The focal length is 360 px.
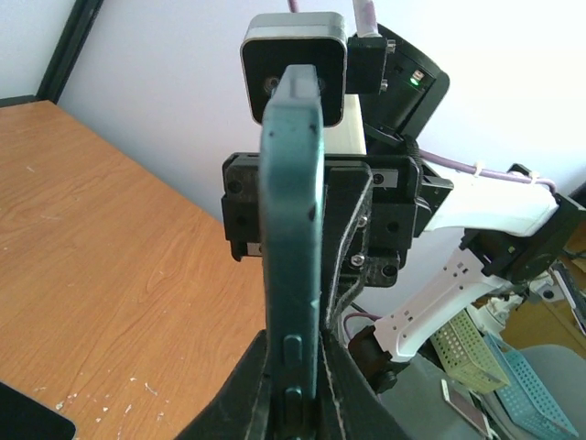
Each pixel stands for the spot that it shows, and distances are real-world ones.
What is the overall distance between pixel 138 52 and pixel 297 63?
2.310 ft

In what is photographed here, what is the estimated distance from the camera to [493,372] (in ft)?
3.152

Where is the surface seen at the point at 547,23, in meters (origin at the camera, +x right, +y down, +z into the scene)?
(0.457, -0.351, 0.630)

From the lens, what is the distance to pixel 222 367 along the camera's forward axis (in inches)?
20.24

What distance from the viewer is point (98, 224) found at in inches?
22.13

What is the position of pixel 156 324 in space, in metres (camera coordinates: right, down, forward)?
(-0.186, 0.143, 0.496)

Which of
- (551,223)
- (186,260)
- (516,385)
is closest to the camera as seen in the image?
(551,223)

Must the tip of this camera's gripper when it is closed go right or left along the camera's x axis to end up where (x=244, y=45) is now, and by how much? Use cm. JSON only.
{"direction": "left", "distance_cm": 1.9}

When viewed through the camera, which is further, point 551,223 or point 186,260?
point 186,260

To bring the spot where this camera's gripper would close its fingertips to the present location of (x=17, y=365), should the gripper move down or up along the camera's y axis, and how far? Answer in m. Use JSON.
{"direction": "down", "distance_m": 0.109}

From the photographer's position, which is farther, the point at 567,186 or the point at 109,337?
the point at 567,186

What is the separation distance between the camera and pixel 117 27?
0.697 m

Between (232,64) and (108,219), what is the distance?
14.94 inches

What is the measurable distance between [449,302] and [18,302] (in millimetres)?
530

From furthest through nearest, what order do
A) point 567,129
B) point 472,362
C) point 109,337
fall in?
point 472,362
point 567,129
point 109,337

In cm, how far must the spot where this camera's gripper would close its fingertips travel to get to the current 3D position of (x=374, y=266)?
11.1

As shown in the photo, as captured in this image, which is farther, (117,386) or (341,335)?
(341,335)

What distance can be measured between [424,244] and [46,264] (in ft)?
2.440

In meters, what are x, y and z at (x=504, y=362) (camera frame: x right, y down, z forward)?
(0.657, 0.432, 1.083)

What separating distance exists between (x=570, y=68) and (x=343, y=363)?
2.741ft

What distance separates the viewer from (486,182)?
347 mm

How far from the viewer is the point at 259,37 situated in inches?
5.38

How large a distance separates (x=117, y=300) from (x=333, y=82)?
0.450 metres

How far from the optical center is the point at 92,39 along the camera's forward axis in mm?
708

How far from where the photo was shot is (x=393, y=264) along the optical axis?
19.7cm

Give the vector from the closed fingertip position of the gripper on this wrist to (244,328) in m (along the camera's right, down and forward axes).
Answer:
(-0.079, 0.146, 0.506)

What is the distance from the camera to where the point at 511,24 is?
2.081ft
